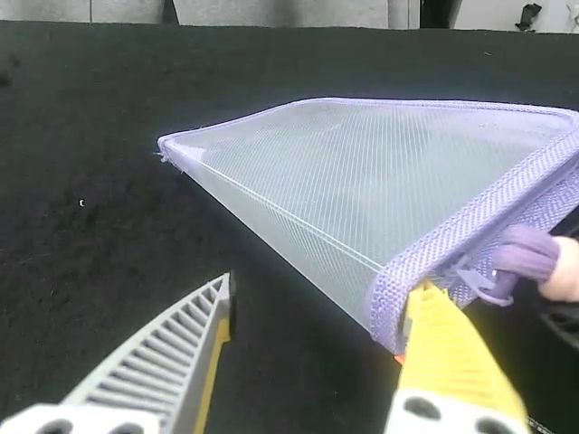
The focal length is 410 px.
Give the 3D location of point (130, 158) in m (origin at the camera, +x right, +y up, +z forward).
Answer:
(-0.107, 0.038, 0.298)

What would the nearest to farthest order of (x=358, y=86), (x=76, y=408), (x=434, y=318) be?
(x=76, y=408)
(x=434, y=318)
(x=358, y=86)

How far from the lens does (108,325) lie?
22.3cm

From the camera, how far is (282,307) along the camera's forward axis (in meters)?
0.224

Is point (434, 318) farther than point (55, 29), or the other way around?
point (55, 29)

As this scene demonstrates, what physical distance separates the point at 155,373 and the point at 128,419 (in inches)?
0.64

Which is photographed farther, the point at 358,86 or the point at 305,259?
the point at 358,86

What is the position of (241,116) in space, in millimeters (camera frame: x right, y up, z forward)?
(-29, 73, 317)

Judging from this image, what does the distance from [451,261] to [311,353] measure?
100 millimetres

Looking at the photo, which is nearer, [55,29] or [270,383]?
[270,383]

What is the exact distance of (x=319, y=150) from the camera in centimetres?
24.3

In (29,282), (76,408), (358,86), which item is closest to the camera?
(76,408)

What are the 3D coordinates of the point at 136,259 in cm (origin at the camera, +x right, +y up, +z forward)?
(-8.5, -2.9, 24.7)

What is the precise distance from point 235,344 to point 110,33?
0.337 meters

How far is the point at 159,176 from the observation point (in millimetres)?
286

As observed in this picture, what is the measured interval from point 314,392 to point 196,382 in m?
0.124

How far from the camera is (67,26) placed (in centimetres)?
41.3

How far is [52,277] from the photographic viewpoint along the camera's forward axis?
0.243 metres

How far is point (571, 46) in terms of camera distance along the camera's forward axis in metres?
0.346

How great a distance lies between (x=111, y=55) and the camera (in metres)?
0.378

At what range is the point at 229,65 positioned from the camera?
1.174 ft

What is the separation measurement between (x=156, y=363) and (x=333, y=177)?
0.147 m

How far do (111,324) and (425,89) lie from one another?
27.9 centimetres
